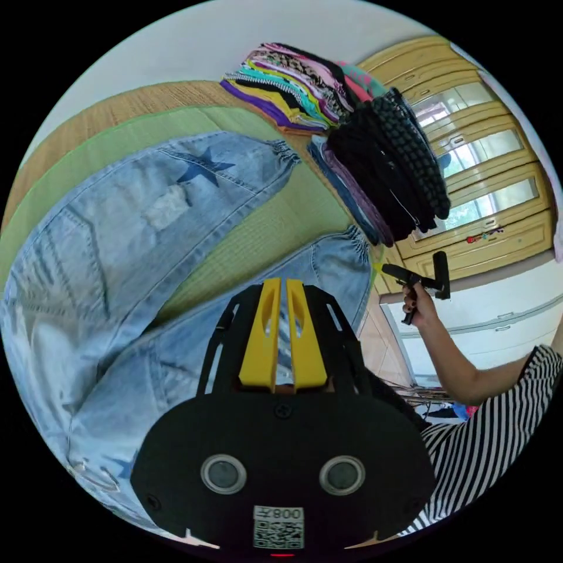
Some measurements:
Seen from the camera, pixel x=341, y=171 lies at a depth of 0.427 metres.
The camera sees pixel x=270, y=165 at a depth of 0.307 metres.
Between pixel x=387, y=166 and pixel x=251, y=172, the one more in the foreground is pixel x=251, y=172.
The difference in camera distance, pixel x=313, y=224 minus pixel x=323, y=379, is 0.301 metres.
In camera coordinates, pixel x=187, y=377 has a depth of 0.167 metres.
